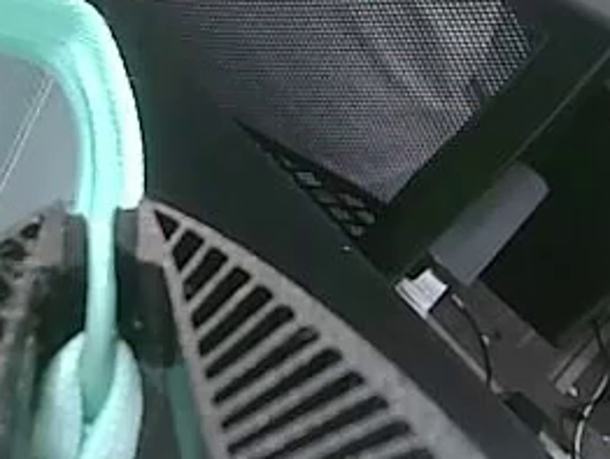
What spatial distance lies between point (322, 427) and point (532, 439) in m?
0.46

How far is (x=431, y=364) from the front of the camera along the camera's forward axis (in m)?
0.54

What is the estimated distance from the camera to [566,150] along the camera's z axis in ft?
6.69

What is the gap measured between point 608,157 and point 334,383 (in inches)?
78.62

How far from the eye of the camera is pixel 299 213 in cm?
56.1

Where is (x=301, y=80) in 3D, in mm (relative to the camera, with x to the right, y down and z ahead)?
(-2, -103, 734)

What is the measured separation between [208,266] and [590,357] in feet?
6.76

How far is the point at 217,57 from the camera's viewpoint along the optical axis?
2.446 feet

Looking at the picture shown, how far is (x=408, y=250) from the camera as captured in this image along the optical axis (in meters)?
0.79

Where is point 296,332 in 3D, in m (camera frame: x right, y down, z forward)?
(-0.001, 0.010, 0.109)

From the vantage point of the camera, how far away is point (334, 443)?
0.314ft

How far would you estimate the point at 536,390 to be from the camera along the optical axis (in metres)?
1.95

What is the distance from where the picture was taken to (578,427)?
1.91 m

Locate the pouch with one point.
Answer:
(22, 122)

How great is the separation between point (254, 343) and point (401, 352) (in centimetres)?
43.2
